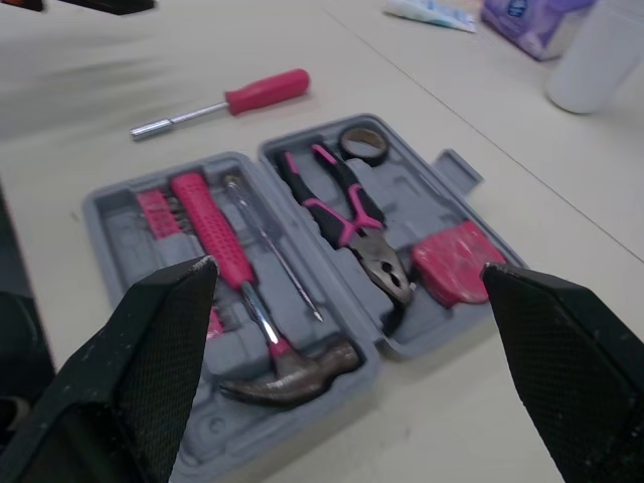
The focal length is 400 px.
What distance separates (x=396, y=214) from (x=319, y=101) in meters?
0.16

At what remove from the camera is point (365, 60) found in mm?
436

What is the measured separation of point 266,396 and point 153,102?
0.29m

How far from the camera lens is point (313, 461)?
201 millimetres

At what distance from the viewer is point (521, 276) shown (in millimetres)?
84

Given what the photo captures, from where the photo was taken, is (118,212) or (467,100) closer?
(118,212)

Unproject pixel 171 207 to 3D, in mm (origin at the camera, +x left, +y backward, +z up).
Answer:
(106, -273, 26)

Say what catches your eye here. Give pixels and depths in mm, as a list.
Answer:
- thin driver (277, 257): 257 mm
- hammer (236, 267): 245 mm
- pink tape measure (456, 264): 260 mm
- pliers (378, 258): 263 mm
- tape roll (363, 144): 339 mm
- tool case (408, 181): 315 mm

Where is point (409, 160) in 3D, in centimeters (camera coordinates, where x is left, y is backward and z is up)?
(-7.0, -32.1, 6.9)

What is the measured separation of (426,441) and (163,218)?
8.34 inches

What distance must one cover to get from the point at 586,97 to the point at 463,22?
19.2 cm

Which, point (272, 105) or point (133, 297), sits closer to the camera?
point (133, 297)

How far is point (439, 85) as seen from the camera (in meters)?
0.42

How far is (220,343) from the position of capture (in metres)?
0.22

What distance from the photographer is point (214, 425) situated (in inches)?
7.87

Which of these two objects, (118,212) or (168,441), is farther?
(118,212)

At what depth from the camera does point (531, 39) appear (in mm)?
471

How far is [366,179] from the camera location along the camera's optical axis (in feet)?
1.00
